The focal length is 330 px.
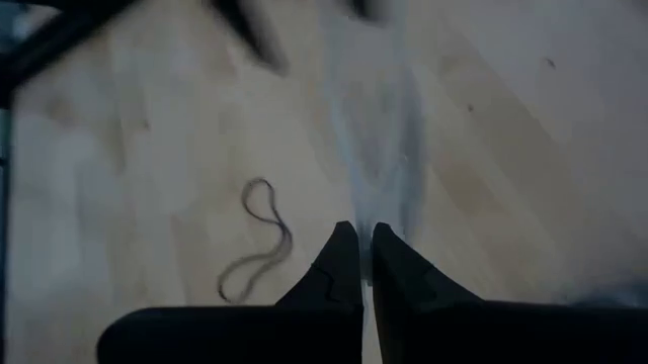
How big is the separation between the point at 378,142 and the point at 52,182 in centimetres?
43.8

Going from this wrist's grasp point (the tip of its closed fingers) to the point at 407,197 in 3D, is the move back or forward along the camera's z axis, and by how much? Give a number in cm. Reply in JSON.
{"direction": "forward", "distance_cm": 15.6}

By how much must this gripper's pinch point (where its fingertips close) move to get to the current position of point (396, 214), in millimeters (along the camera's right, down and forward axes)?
(45, 7, 151)

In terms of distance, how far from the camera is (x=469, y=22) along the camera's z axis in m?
0.301

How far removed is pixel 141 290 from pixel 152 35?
34.5 centimetres

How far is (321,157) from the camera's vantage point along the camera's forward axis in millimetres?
309

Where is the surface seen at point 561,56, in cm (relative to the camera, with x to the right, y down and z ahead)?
(19.1, -10.3, 26.4)

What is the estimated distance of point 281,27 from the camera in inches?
14.89

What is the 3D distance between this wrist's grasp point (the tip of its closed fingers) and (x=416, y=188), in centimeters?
17.3

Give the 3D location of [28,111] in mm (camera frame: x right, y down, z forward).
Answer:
(-462, -111, 506)

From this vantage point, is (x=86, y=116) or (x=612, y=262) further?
(x=86, y=116)

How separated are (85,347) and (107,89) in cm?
32.8

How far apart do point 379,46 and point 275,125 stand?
13.1 cm

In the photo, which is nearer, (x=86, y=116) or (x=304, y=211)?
(x=304, y=211)

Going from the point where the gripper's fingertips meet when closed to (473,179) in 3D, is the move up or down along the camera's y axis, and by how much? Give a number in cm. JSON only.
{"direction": "up", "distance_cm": 2.1}

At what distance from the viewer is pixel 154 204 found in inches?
14.22

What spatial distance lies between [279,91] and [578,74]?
265 mm

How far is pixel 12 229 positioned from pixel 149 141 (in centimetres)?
23.4

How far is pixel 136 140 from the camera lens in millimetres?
403

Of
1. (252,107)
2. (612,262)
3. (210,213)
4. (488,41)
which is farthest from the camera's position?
(252,107)

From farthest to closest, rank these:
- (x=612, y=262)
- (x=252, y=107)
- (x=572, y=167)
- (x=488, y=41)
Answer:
(x=252, y=107)
(x=488, y=41)
(x=572, y=167)
(x=612, y=262)

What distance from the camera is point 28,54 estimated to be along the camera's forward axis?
52.4 centimetres

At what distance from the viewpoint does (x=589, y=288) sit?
0.695 ft

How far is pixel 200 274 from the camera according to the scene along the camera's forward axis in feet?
1.029

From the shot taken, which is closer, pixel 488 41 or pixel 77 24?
pixel 488 41

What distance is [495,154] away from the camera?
0.258m

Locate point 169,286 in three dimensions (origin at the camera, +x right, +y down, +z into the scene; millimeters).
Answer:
(-154, 102, 322)
